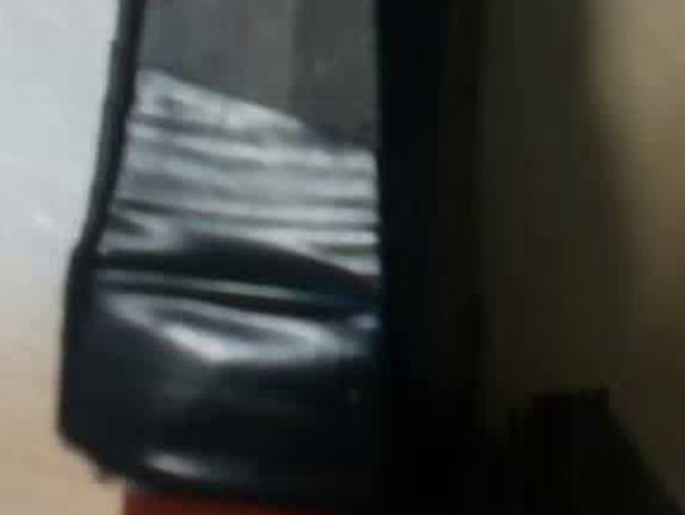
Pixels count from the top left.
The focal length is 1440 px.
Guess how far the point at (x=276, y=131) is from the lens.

0.103 meters

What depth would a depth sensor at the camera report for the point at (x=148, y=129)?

0.105 meters

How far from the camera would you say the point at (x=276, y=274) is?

0.104 meters

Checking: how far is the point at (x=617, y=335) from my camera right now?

0.120 meters

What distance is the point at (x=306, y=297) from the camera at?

0.103 meters

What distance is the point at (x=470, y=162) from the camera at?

0.112 meters

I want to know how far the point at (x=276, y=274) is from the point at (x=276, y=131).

0.010 meters

